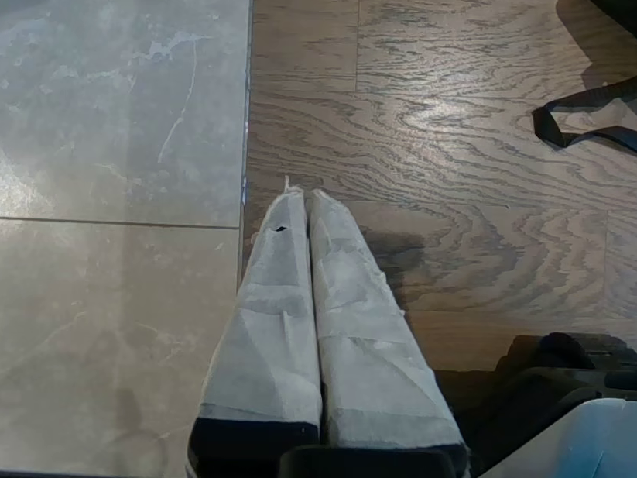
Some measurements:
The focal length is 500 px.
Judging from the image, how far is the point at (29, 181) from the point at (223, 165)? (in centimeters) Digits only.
24.0
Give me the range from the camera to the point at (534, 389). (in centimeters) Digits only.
43.3
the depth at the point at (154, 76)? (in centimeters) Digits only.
58.3
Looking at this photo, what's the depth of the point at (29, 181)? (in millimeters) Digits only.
567
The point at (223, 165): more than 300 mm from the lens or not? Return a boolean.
true
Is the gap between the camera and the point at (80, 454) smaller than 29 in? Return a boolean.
true
